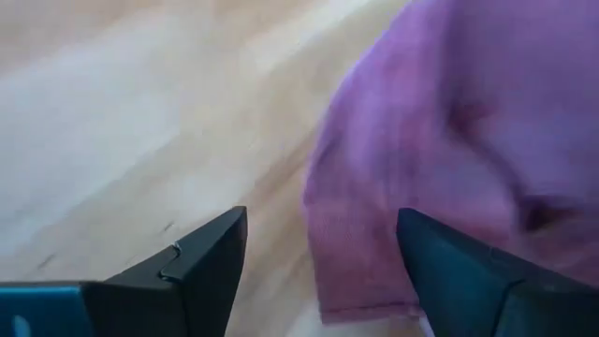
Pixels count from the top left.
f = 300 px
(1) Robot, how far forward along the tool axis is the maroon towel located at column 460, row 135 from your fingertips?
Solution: 1.3 in.
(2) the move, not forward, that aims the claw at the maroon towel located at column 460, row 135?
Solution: 2.4 in right, then 1.0 in up.
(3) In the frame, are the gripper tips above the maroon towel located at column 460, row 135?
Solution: No.
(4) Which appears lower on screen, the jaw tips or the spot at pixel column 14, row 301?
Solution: The spot at pixel column 14, row 301.
